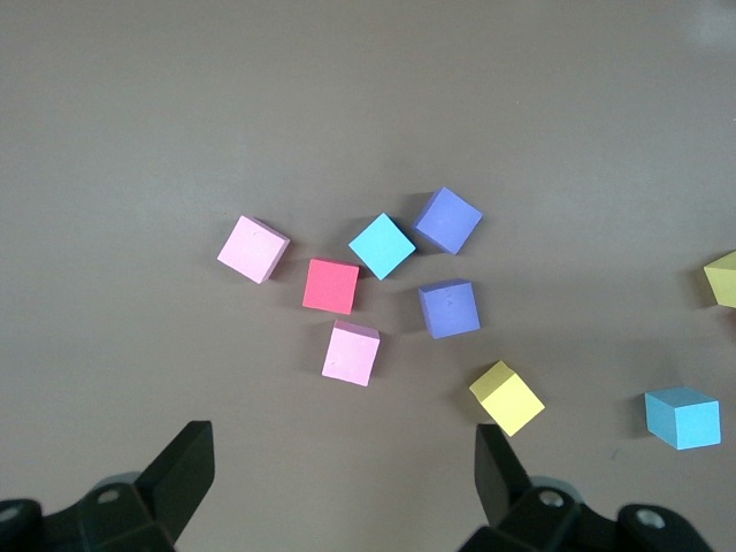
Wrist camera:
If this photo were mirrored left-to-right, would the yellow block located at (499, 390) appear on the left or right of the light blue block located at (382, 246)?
left
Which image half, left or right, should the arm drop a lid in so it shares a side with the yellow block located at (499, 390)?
right
